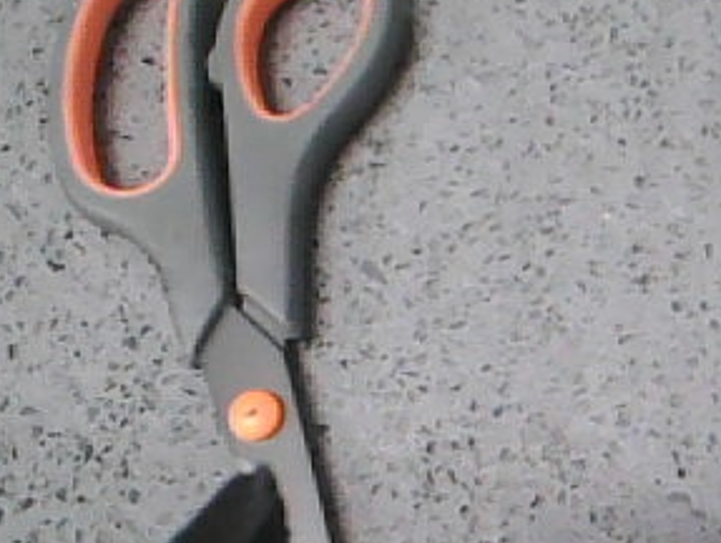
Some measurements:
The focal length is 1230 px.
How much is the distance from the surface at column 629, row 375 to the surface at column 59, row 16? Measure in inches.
Looks like 6.5 inches.
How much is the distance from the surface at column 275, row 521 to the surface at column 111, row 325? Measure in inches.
Looks like 6.4 inches.
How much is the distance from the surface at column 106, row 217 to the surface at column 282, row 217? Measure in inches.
Looks like 1.5 inches.
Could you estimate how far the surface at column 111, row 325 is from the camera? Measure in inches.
The surface at column 111, row 325 sits about 10.4 inches away.
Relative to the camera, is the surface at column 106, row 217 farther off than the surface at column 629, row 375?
Yes
